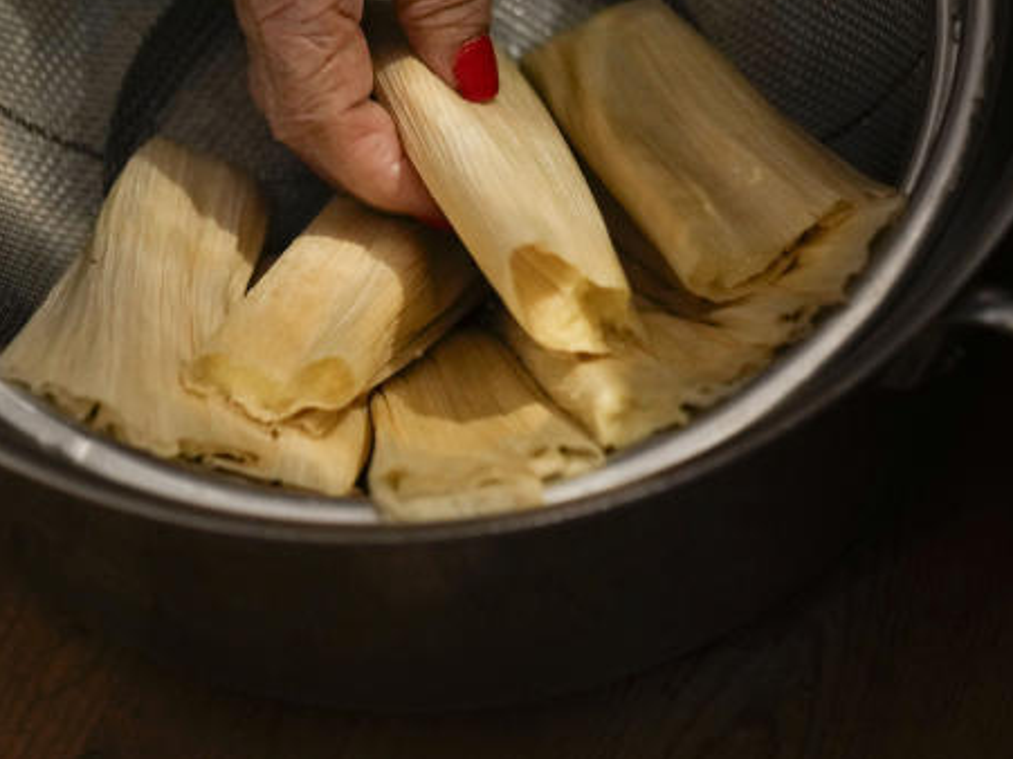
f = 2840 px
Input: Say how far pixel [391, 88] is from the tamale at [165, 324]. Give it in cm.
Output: 7.8 cm
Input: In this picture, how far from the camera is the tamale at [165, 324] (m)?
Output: 0.666 m
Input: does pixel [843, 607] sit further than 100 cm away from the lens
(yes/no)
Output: no
